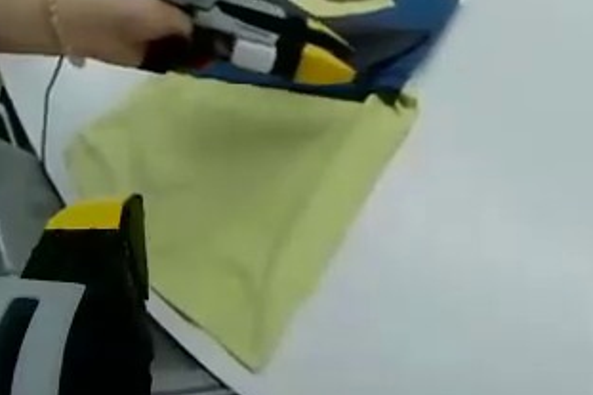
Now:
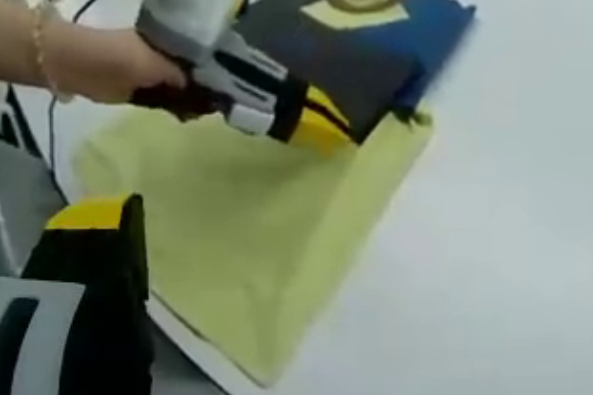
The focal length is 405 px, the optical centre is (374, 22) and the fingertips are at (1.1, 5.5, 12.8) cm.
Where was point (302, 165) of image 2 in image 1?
[290, 148]
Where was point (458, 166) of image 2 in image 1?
[444, 151]
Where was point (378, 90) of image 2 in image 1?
[365, 73]
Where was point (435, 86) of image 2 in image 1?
[421, 70]
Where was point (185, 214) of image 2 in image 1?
[179, 198]
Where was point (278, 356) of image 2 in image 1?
[268, 340]
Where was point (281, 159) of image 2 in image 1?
[270, 141]
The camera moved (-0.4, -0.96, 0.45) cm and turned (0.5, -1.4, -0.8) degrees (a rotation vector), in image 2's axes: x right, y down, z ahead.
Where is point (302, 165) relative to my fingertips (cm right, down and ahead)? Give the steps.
Same point in image 1: (290, 148)
Lens distortion: too large to triangulate
Depth ≈ 31.7 cm
Right of the camera ≈ -6.0 cm
Down from the camera ≈ 11.8 cm
Offset = (right, down, depth) - fingertips = (-6.0, 11.8, 31.7) - (1.1, 5.5, 12.8) = (-7.1, 6.3, 18.9) cm
Between the fingers? no
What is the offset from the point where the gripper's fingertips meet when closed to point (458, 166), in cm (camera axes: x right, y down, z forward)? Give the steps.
Same point in image 1: (444, 151)
Lens distortion: too large to triangulate
Depth ≈ 28.3 cm
Right of the camera ≈ 6.3 cm
Down from the camera ≈ 10.8 cm
Offset = (right, down, depth) - fingertips = (6.3, 10.8, 28.3) - (1.1, 5.5, 12.8) = (5.2, 5.3, 15.5) cm
Between the fingers? no
